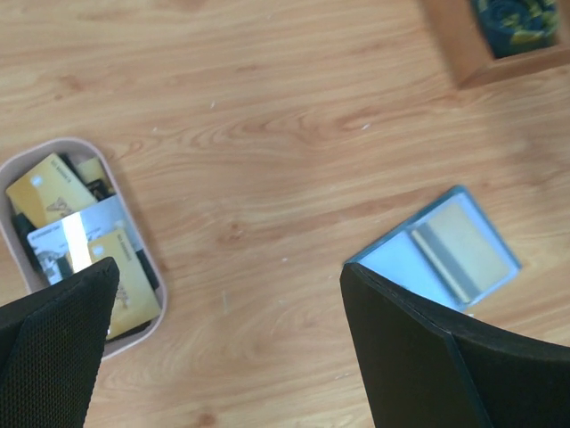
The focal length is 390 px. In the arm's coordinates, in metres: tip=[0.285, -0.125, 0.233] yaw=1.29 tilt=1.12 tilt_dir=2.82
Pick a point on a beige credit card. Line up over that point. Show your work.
Beige credit card: pixel (50, 195)
Going straight down, the gripper lands at: (213, 293)
Offset right in the picture ≈ -0.149 m
Offset up in the picture ≈ 0.081 m
Picture right, in the arm's axes = (cos(yaw), sin(yaw)) = (cos(1.29), sin(1.29)) = (0.277, 0.961)
Picture up, in the arm's axes = (-sin(yaw), cos(yaw)) = (-0.961, 0.277)
Move = offset right × picture right + offset up × picture up = -0.149 × (0.277, 0.961) + 0.081 × (-0.961, 0.277) = (-0.119, -0.121) m
Goal = tip + move = (0.285, -0.125) + (-0.119, -0.121) = (0.166, -0.246) m
Length of the move = √((-0.119)² + (-0.121)²) = 0.170 m
Lined up before the move (within 0.02 m)? 0.170 ≥ 0.02, so no
